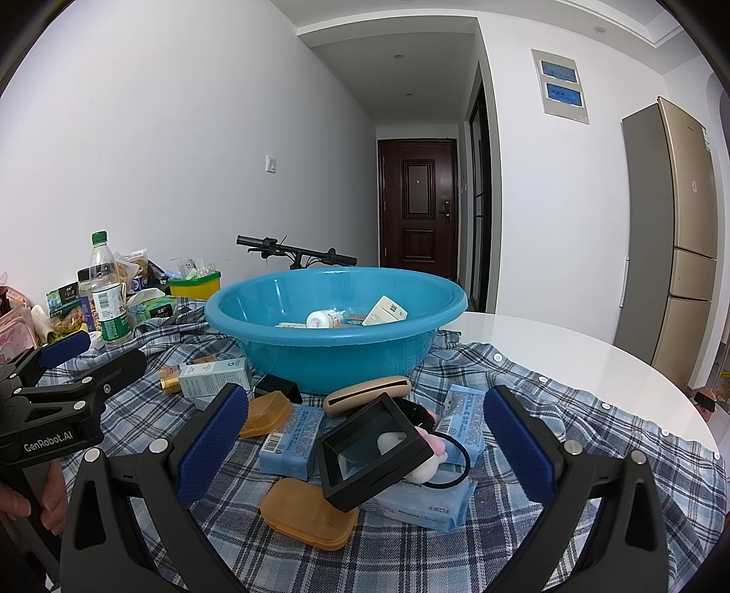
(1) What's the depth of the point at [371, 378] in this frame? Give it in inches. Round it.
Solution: 11 in or so.
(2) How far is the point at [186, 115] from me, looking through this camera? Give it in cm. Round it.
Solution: Looks like 73 cm.
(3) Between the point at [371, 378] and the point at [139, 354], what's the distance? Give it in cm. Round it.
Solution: approx 21 cm
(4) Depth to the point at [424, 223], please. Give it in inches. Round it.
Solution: Approximately 160 in.
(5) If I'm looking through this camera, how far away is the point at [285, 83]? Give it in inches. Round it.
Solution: I'd say 52 in.
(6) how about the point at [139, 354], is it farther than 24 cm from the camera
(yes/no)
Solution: no
